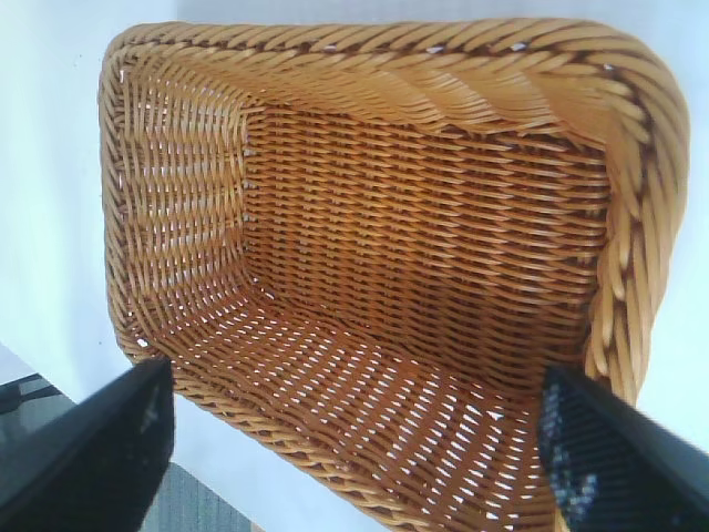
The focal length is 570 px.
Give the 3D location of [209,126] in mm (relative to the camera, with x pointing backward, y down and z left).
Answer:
(-339, -76, 88)

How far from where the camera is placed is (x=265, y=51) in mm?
230

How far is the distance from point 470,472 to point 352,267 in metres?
0.13

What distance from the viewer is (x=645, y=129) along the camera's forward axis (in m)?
0.14

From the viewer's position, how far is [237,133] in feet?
1.15

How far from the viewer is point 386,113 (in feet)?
0.90

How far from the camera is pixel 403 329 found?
305 mm

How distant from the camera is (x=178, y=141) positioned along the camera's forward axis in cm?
33.0

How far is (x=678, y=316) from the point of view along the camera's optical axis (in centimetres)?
22.9

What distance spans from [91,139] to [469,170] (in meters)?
0.34

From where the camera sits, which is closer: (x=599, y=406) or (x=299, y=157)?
(x=599, y=406)

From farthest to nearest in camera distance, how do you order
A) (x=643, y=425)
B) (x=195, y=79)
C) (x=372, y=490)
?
1. (x=195, y=79)
2. (x=372, y=490)
3. (x=643, y=425)

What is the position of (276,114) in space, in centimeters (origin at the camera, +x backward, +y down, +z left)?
(-33.7, -8.2, 4.8)

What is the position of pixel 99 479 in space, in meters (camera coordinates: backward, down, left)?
(-0.089, 0.035, 0.040)

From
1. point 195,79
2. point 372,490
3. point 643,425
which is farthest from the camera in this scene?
point 195,79

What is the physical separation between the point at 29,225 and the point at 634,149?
1.856 feet

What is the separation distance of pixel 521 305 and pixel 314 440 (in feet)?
0.37

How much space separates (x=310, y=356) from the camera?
0.32 meters

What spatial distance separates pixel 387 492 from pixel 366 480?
1.0 centimetres

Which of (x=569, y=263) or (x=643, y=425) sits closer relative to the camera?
(x=643, y=425)

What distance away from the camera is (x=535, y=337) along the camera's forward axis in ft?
0.85

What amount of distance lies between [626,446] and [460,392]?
0.632ft

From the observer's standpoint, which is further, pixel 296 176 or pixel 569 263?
pixel 296 176
